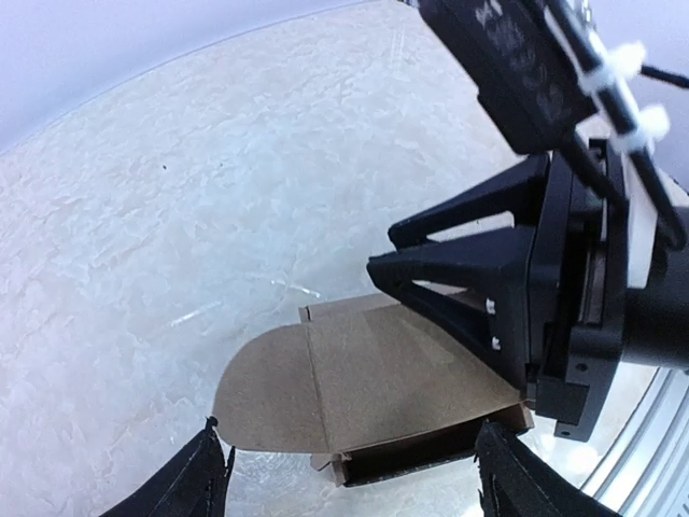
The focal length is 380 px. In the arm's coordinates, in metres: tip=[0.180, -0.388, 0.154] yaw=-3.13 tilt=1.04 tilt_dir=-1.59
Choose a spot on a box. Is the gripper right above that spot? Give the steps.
Box: pixel (367, 388)
Spot straight below the gripper: (346, 454)
Gap right in the picture: about 0.008 m
Gap up in the picture: about 0.024 m
Picture right, in the arm's axes = (cos(yaw), sin(yaw)) = (cos(-3.13), sin(-3.13)) = (-1.000, -0.012)
Picture up, in the arm's axes = (-sin(yaw), cos(yaw)) = (0.012, -1.000)
Move = gap right * picture right + gap up * picture up = 0.008 * (-1.000, -0.012) + 0.024 * (0.012, -1.000) = (-0.008, -0.024) m
New position = tip + move = (0.180, -0.388) + (-0.008, -0.024) = (0.172, -0.412) m
Distance to move = sqrt((-0.008)^2 + (-0.024)^2) = 0.025 m
Lined up (within 0.02 m)? 0.025 >= 0.02, so no
